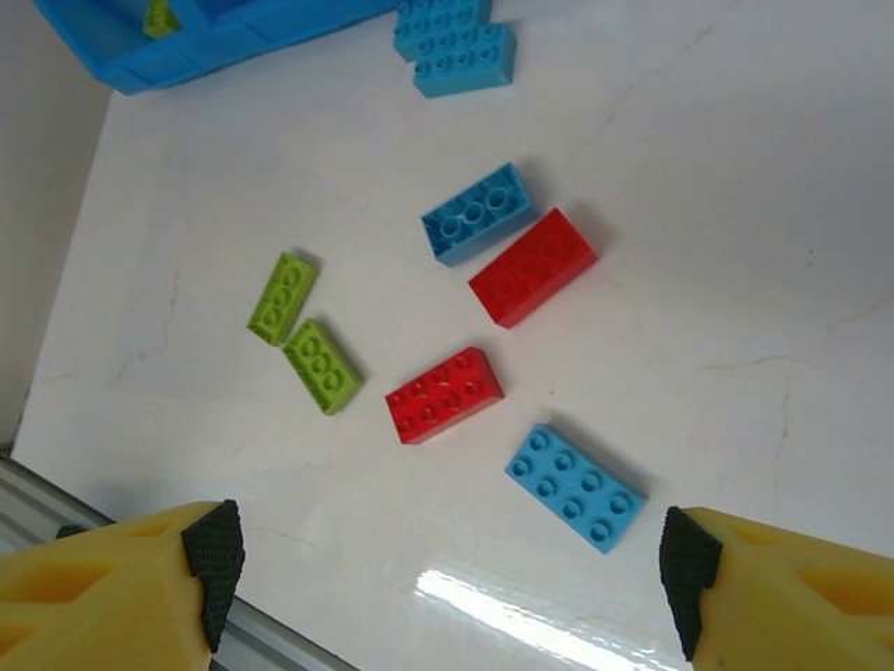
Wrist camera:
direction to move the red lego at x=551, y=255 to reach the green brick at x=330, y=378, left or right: left
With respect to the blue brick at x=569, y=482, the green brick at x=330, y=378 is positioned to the left in the frame.
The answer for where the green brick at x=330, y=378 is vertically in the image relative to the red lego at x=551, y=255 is down.
